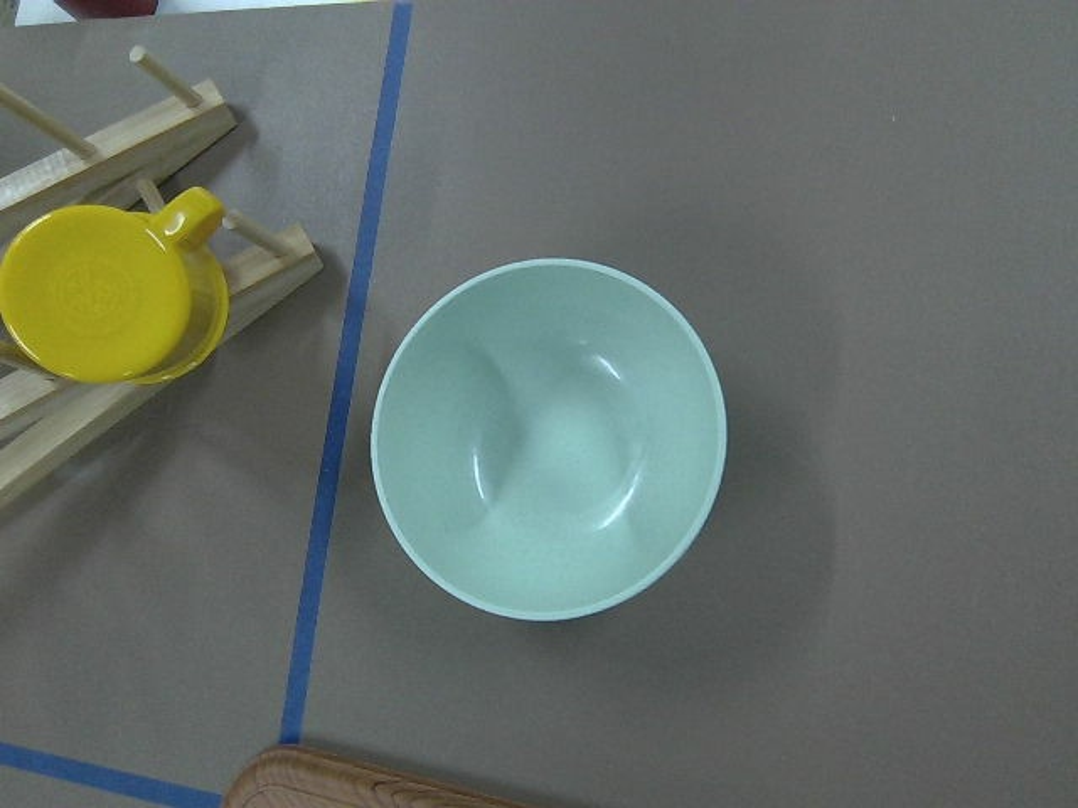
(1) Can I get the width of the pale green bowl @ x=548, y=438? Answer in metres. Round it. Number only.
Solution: 0.13
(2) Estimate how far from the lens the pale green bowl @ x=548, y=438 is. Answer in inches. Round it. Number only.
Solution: 13
